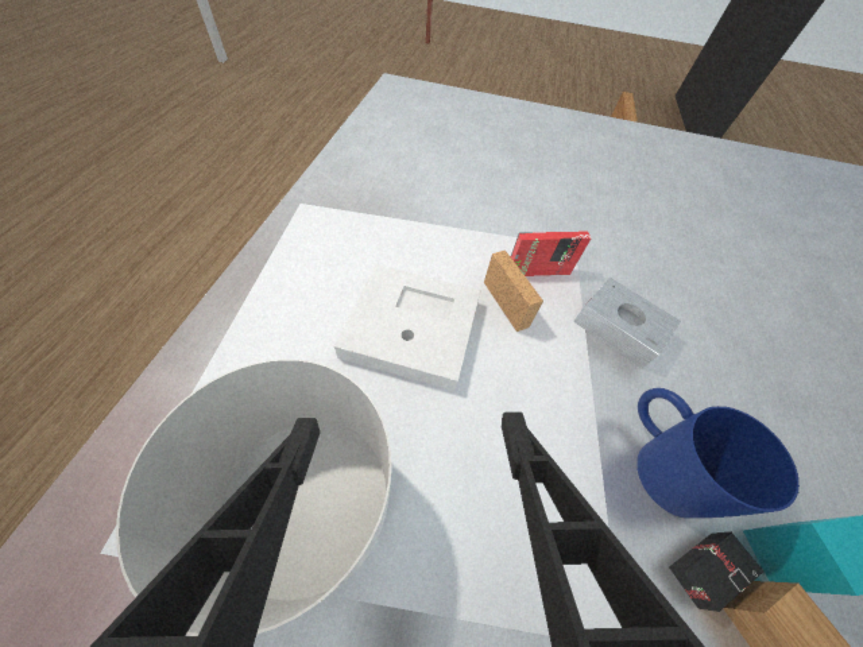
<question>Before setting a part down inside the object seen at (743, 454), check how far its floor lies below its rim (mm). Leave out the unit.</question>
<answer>86</answer>
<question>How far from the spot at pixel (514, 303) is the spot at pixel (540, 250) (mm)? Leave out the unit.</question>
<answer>88</answer>
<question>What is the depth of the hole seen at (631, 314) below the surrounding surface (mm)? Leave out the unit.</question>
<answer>11</answer>
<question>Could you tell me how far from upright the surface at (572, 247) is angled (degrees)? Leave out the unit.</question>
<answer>0</answer>
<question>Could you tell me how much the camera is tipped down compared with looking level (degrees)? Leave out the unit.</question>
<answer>56</answer>
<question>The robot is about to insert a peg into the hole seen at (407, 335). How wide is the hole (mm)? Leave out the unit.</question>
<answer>15</answer>
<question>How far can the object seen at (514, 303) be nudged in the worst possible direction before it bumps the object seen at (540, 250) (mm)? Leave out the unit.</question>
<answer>18</answer>
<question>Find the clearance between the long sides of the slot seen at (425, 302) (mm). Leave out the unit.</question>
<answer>35</answer>
